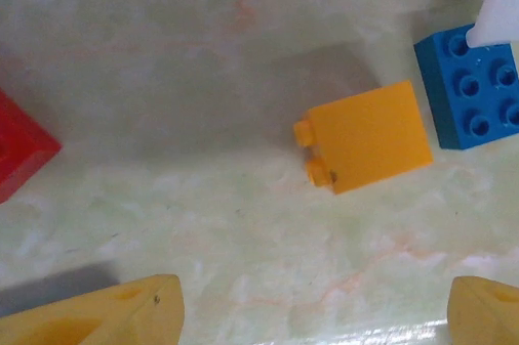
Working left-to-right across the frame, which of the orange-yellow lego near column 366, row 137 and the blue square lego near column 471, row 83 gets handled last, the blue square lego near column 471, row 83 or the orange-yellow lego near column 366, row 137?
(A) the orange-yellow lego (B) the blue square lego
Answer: B
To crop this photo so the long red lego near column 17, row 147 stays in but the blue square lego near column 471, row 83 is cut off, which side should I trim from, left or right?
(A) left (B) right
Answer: B
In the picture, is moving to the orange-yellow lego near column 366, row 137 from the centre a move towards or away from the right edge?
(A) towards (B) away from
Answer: A
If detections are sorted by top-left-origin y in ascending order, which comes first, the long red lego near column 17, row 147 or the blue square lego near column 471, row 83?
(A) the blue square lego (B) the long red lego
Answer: A
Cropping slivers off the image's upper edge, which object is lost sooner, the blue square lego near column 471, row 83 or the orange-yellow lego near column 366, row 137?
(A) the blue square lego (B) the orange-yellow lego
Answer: A
